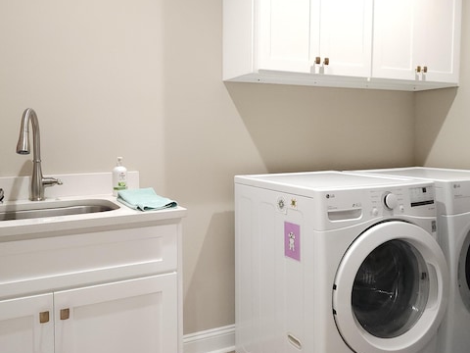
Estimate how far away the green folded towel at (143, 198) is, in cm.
166.9
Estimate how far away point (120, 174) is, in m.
1.87
